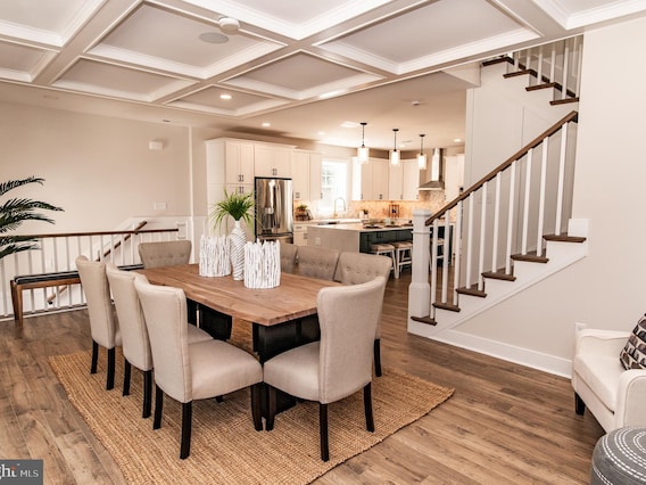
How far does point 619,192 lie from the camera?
3.00 m

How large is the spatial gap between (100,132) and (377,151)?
6.23 m

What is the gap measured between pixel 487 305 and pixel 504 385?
0.79m

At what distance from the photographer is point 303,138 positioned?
8491 mm

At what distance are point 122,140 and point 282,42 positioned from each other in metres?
4.21

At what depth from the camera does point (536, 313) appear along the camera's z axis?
135 inches

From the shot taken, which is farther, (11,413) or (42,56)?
(42,56)

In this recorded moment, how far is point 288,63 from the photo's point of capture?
395 cm

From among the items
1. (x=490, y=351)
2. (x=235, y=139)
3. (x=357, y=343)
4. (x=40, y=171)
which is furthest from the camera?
(x=235, y=139)

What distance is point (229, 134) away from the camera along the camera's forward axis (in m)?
7.64

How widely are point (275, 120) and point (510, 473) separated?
18.3ft

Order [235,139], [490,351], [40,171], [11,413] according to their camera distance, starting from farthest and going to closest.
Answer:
1. [235,139]
2. [40,171]
3. [490,351]
4. [11,413]

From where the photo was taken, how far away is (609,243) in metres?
3.05

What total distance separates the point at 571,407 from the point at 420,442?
1.17m

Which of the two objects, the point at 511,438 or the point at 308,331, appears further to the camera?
the point at 308,331

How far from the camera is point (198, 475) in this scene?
82.7 inches

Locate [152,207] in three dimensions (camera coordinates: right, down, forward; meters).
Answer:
(-2.75, -0.56, 6.87)

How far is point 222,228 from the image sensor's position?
7.39 meters

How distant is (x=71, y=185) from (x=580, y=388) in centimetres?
644

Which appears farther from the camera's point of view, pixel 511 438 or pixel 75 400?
pixel 75 400

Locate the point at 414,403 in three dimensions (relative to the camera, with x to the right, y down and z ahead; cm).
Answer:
(62, 108, 284)

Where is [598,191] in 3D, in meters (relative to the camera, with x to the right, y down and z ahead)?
(2.04, -0.37, 3.10)

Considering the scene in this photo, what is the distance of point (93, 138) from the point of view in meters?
6.18
